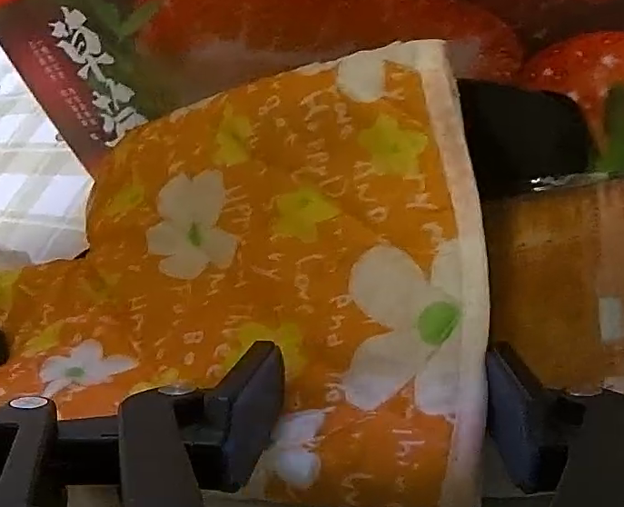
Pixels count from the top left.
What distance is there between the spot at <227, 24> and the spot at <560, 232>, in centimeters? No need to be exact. 14 centimeters.
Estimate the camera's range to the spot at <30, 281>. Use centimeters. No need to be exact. 23 centimeters.
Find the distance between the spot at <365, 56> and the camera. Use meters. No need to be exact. 0.18 meters.
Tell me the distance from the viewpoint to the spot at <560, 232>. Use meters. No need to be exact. 0.19 meters.
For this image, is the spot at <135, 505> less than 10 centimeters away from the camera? Yes.
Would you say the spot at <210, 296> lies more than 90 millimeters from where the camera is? Yes.
